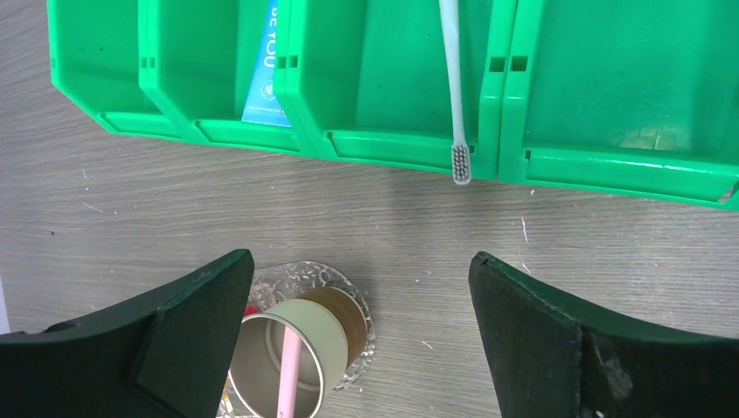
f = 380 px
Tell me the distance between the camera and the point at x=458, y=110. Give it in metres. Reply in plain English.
The z-distance from the camera to the point at x=458, y=110 is 0.214 meters.

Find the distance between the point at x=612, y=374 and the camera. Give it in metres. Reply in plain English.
The point at x=612, y=374 appears at a camera distance of 0.064 meters.

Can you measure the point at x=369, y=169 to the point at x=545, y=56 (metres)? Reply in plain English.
From the point at x=369, y=169 to the point at x=545, y=56 it is 0.139 meters.

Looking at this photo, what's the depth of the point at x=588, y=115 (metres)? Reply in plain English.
Along the camera's viewing axis, the point at x=588, y=115 is 0.225 meters out.

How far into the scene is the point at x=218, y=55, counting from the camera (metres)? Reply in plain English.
The point at x=218, y=55 is at a depth of 0.307 meters.

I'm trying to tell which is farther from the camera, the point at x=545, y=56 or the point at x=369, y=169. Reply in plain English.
Of the point at x=545, y=56 and the point at x=369, y=169, the one farther from the camera is the point at x=369, y=169.

